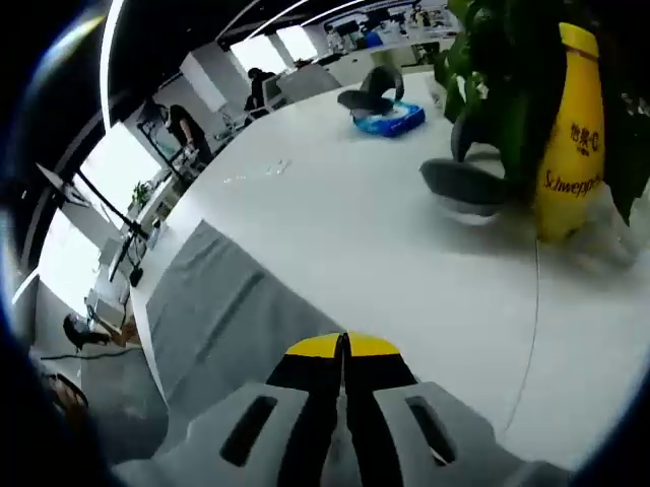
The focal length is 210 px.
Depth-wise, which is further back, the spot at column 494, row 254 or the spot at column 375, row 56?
the spot at column 375, row 56
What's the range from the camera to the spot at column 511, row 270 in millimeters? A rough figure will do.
140 millimeters
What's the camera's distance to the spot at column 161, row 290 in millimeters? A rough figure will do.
401 millimeters
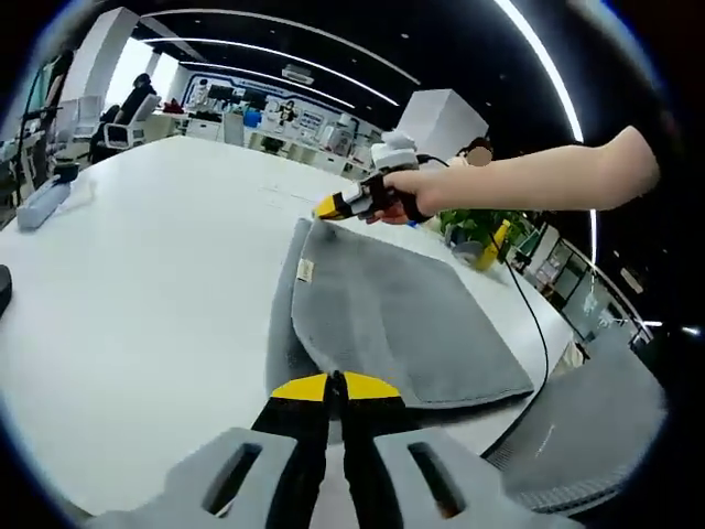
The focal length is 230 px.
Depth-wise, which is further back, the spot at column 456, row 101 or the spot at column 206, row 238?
the spot at column 456, row 101
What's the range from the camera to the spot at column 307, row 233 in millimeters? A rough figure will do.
354 millimeters
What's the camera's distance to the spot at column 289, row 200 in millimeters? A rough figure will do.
484 millimeters
